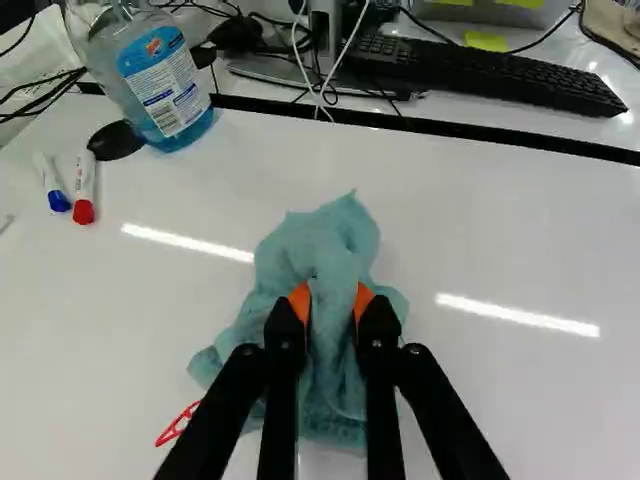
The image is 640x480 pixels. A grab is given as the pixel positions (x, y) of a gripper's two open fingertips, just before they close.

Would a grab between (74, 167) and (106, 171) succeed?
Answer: Yes

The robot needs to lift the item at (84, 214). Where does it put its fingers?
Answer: [[74, 189], [103, 180]]

